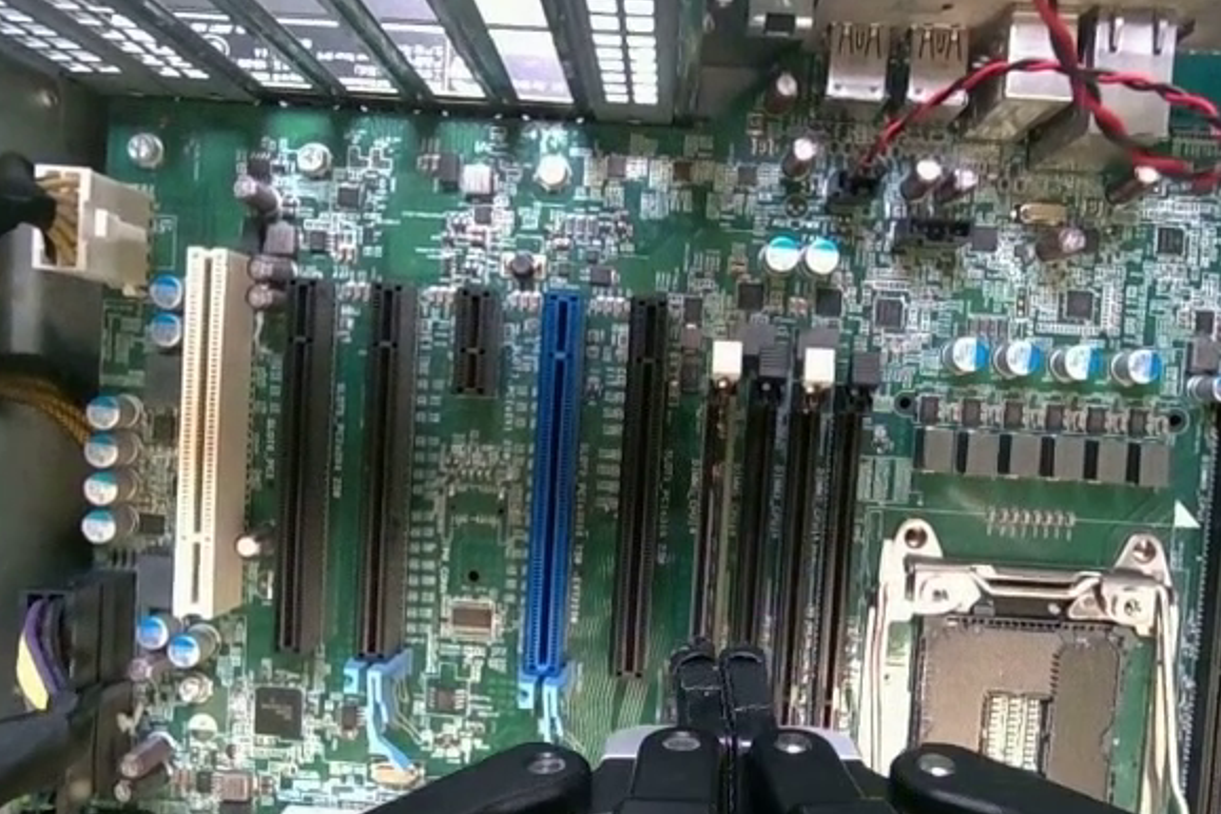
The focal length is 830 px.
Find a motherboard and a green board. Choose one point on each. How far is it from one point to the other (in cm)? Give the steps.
Motherboard: at (521, 408), depth ~ 20.3 cm
Green board: at (663, 209), depth ~ 20.1 cm
Gap across the image ~ 5.9 cm
Depth gap = 20.3 - 20.1 = 0.2 cm
Distance = sqrt(gap across the image**2 + depth gap**2) = sqrt(5.9**2 + 0.2**2) = 5.9 cm
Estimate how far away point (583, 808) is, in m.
0.101
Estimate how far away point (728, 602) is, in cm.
20.2
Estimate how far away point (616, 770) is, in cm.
11.0
